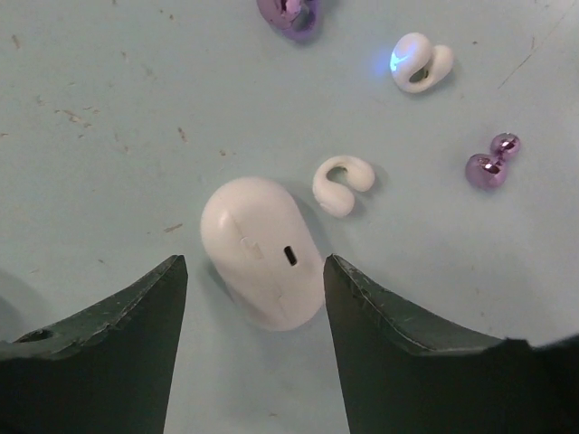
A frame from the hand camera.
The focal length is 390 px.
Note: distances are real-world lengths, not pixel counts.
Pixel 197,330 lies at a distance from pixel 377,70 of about 0.138 metres.
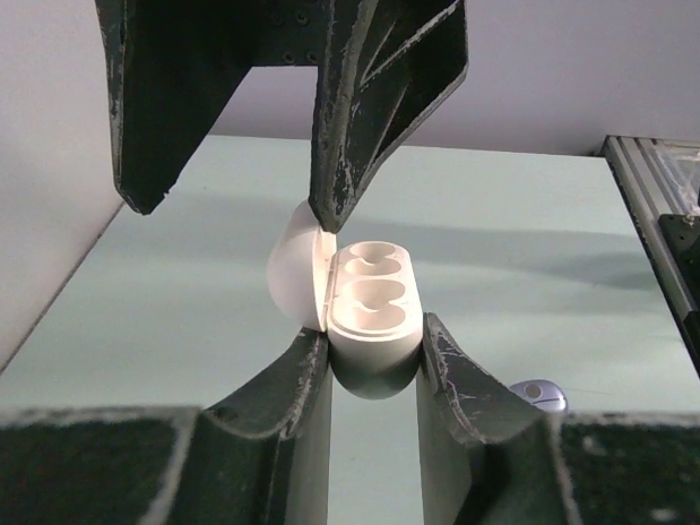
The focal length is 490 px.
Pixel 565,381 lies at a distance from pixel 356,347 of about 0.434 metres.
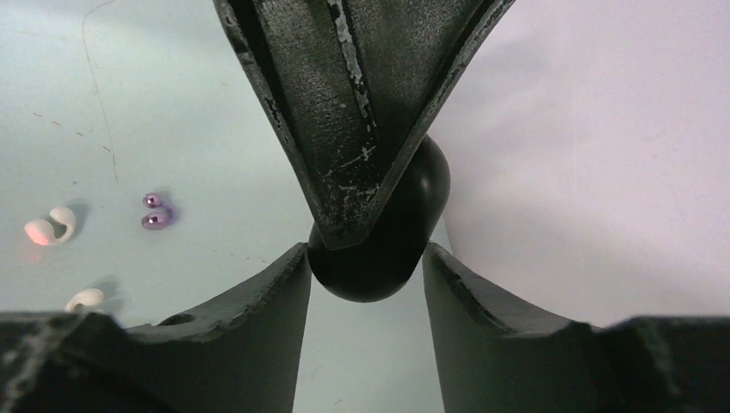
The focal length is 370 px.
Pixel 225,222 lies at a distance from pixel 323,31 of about 0.284 metres.
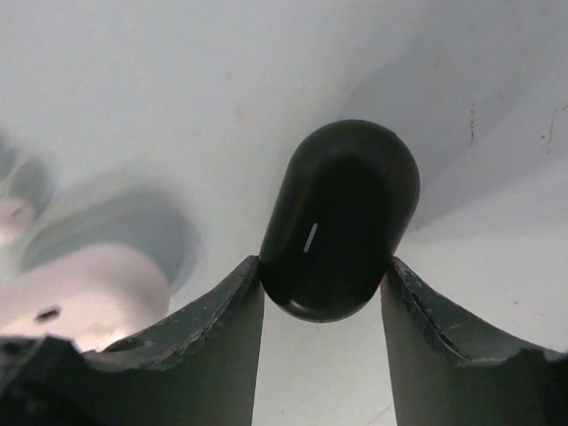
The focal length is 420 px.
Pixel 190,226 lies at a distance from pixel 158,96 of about 0.046 metres.
